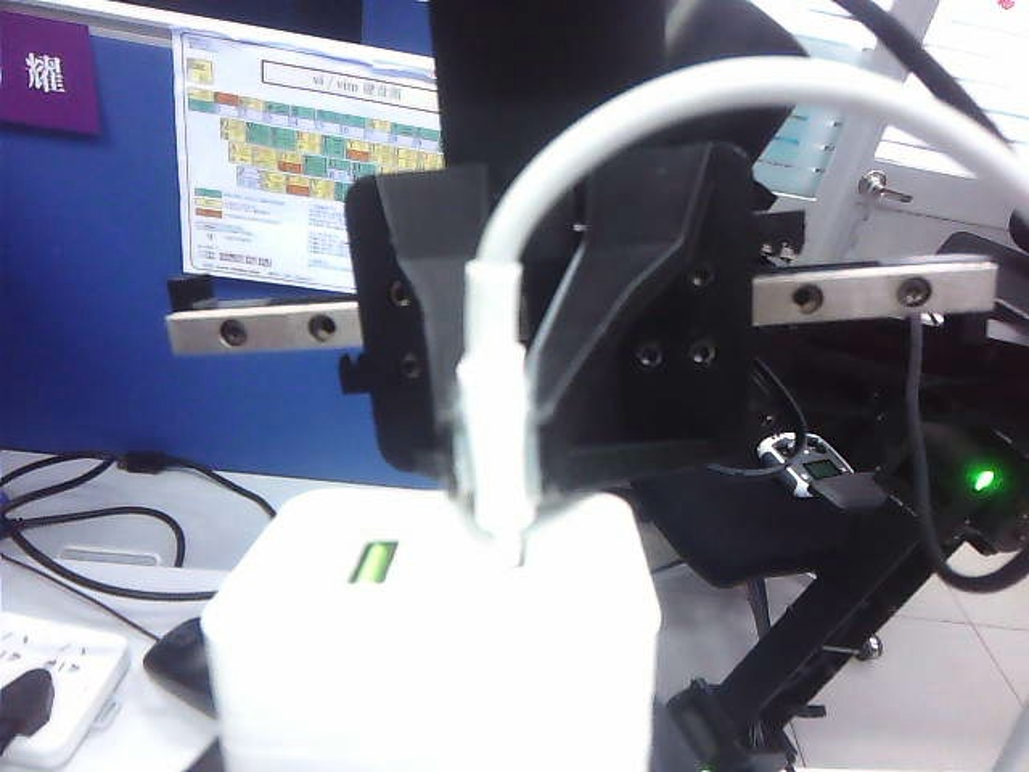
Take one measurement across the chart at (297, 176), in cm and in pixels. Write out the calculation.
Actual size ~ 20.0 cm
Edge pixels: (282, 284), (314, 56)
Apparent size = sqrt((314 - 282)**2 + (284 - 56)**2) = 230 px
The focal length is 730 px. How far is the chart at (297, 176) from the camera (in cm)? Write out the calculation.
Depth = focal length * actual size / apparent size = 730 * 20.0 / 230 = 63.5 cm
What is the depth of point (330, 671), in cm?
7.3
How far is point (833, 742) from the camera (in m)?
1.468
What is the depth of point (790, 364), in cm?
27.6
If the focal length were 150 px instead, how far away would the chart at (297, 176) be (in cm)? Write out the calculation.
Depth = focal length * actual size / apparent size = 150 * 20.0 / 230 = 13.0 cm
